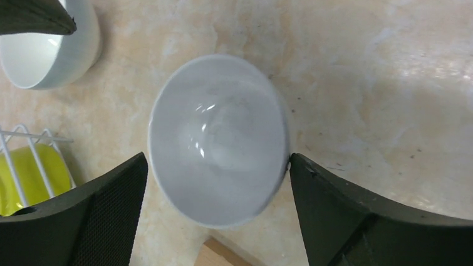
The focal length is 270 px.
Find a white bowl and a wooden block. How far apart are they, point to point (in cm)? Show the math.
White bowl: at (218, 137), depth ~ 20.4 cm
Wooden block: at (218, 263), depth ~ 21.4 cm
Offset in the image plane ~ 10.0 cm
Depth offset = 21.4 - 20.4 = 1.0 cm
Distance = sqrt(offset in the image plane**2 + depth offset**2) = sqrt(10.0**2 + 1.0**2) = 10.0 cm
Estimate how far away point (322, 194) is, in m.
0.103
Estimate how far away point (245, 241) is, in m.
0.220
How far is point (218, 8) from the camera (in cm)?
23.7
